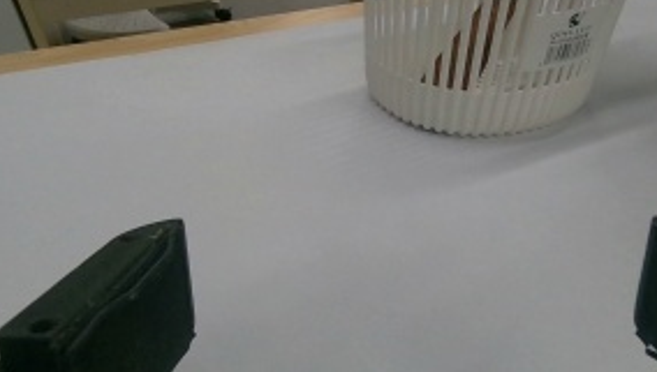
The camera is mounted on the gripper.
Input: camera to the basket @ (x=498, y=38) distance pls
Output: Its depth is about 25 cm.
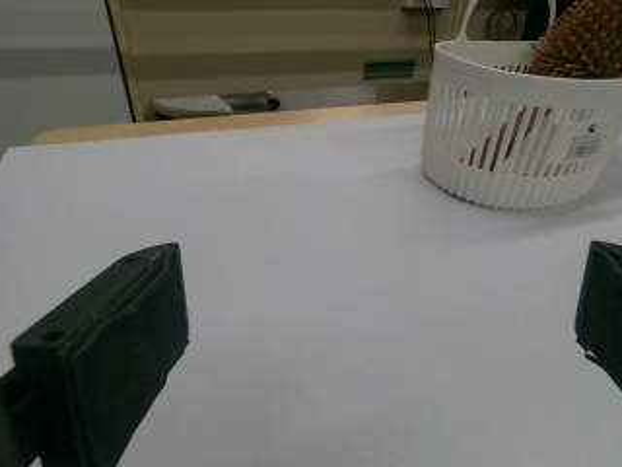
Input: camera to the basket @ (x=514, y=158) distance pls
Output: Its depth is about 29 cm.
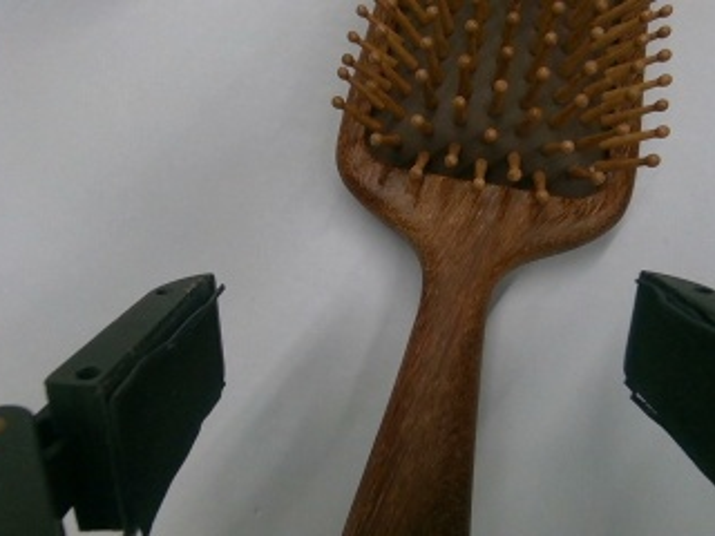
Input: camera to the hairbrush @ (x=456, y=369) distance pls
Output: Its depth is about 11 cm.
